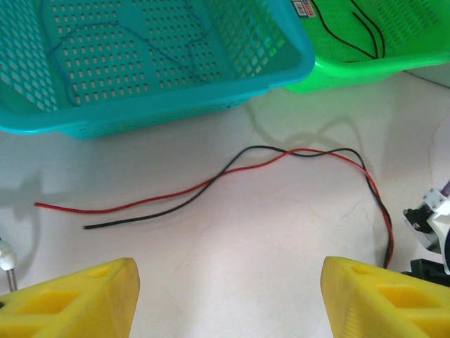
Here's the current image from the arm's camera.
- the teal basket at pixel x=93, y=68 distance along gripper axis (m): 0.249
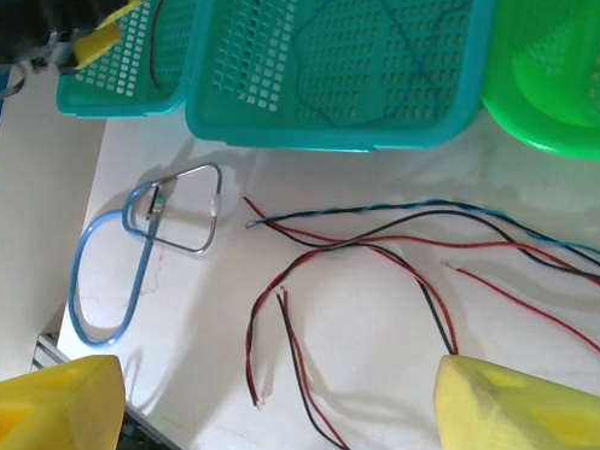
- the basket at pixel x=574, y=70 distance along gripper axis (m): 0.269
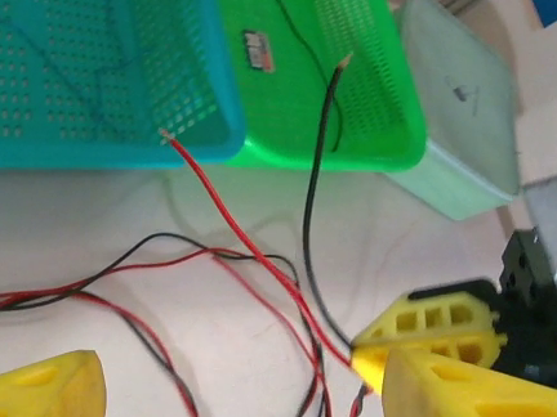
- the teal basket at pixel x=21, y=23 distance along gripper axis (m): 0.392
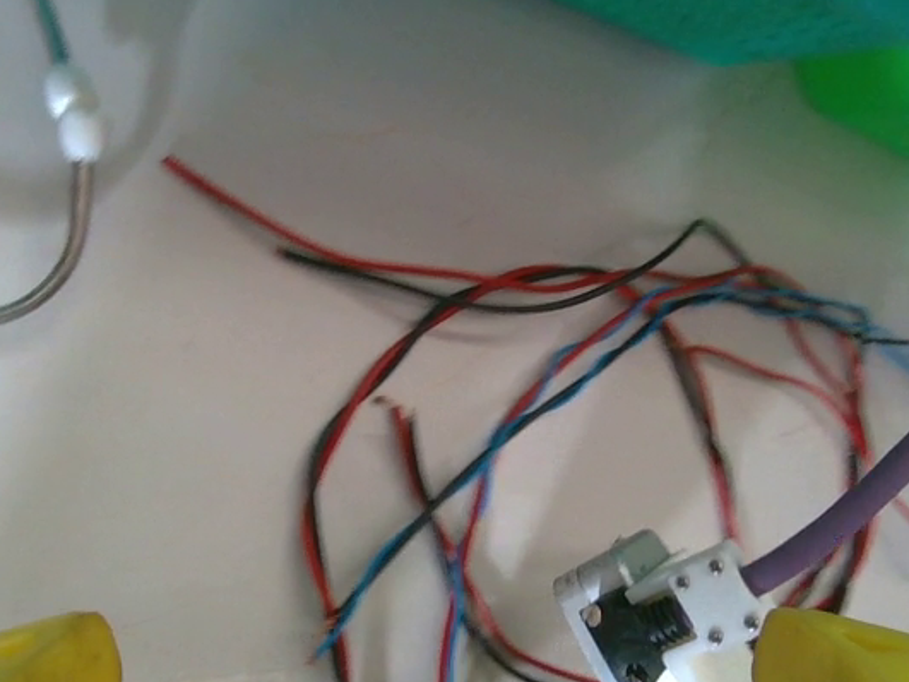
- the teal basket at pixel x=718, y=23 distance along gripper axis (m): 0.211
